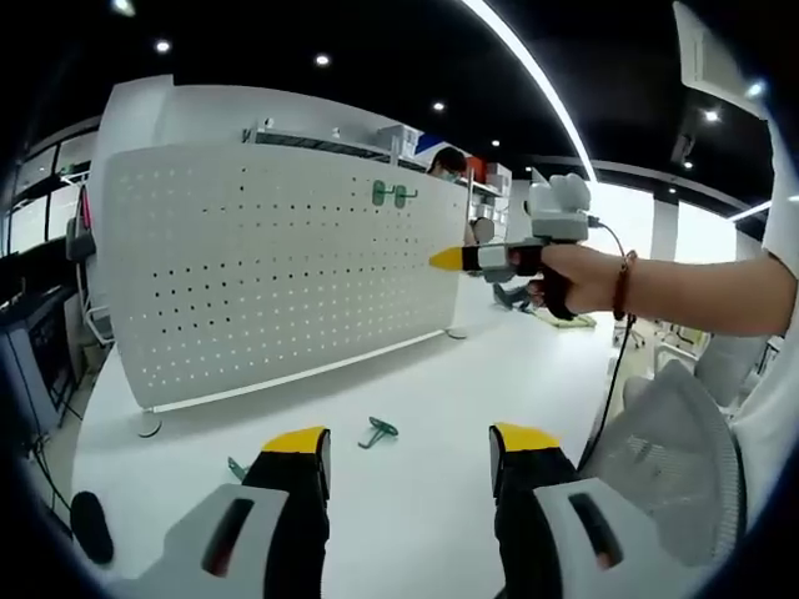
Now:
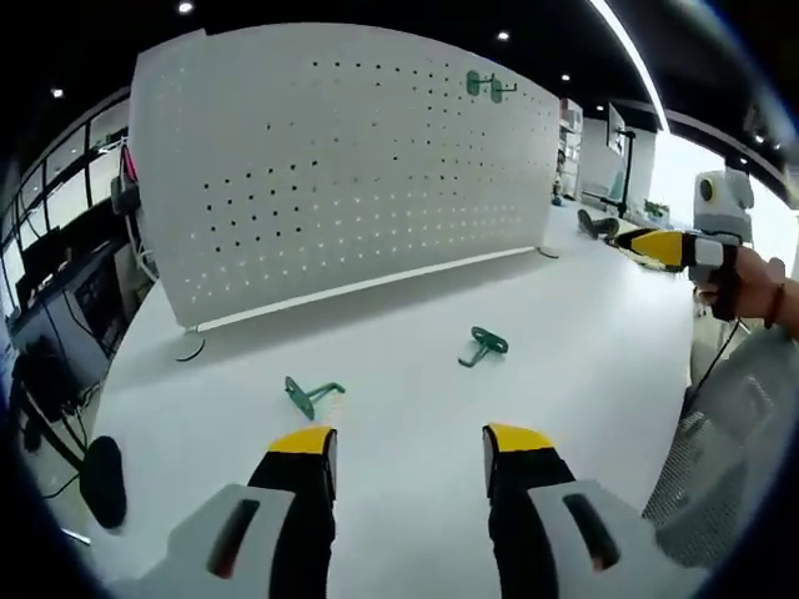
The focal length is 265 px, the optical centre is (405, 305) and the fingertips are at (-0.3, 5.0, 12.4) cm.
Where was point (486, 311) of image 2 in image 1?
[387, 401]
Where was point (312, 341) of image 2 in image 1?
[247, 427]
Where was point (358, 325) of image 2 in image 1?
[283, 414]
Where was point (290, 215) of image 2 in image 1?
[222, 305]
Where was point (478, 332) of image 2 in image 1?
[374, 421]
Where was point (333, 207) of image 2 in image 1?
[259, 301]
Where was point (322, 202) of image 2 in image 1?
[250, 296]
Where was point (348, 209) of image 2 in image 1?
[272, 303]
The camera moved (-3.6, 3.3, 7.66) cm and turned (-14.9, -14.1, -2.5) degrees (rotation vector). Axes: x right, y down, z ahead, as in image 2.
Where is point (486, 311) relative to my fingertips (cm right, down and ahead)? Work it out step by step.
Same point in image 1: (387, 401)
Lens distortion: too large to triangulate
Depth by eye ≈ 33.4 cm
Right of the camera ≈ 10.5 cm
Down from the camera ≈ 0.7 cm
Offset = (right, down, depth) − fingertips = (10.5, 0.7, 33.4) − (-0.3, 5.0, 12.4) = (10.8, -4.3, 21.0) cm
Between the fingers? no
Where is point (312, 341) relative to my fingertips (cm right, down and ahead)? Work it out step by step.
Same point in image 1: (247, 427)
Lens distortion: too large to triangulate
Depth by eye ≈ 27.7 cm
Right of the camera ≈ -10.3 cm
Down from the camera ≈ 3.9 cm
Offset = (right, down, depth) − fingertips = (-10.3, 3.9, 27.7) − (-0.3, 5.0, 12.4) = (-10.0, -1.1, 15.3) cm
Between the fingers? no
